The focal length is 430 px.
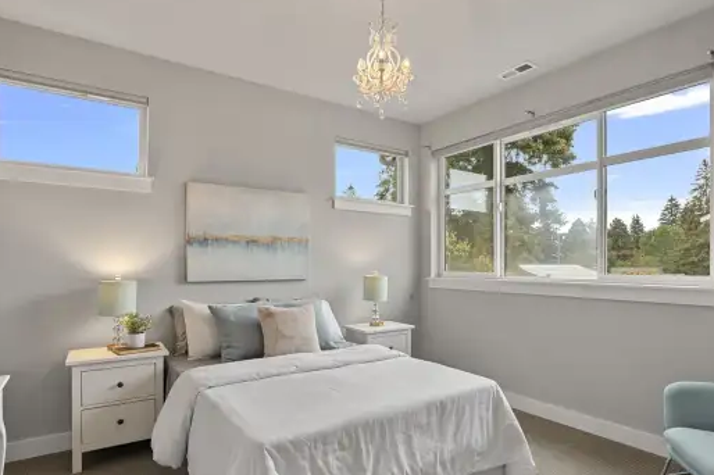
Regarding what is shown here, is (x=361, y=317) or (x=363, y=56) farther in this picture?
(x=361, y=317)

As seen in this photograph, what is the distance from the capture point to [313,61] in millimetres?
3361

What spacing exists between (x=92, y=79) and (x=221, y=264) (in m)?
1.57

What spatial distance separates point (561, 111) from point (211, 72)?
9.19 feet

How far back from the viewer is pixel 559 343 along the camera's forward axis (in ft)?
11.1

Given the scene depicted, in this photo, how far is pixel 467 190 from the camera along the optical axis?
4.41 meters

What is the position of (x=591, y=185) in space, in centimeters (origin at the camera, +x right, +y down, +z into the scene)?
(183, -40, 334)

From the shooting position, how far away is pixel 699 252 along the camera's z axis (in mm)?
2714

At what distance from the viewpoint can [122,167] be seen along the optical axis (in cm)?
329

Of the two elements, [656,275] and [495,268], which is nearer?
[656,275]

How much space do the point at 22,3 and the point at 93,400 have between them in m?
2.42

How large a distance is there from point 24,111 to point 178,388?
217cm

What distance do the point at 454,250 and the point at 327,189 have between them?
148 centimetres

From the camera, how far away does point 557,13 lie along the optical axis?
2655 millimetres

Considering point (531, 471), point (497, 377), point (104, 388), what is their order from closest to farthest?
point (531, 471) → point (104, 388) → point (497, 377)

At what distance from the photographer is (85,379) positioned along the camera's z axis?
8.77 ft

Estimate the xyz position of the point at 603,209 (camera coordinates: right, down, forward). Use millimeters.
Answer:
(1868, -214, 3228)

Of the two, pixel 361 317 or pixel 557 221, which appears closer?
pixel 557 221

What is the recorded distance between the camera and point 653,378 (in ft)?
9.20

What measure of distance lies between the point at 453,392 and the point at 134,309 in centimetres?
212

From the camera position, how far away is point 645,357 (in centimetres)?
285

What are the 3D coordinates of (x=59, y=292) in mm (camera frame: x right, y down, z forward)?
(-1990, 371, 2981)

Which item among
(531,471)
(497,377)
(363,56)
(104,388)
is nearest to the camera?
(531,471)
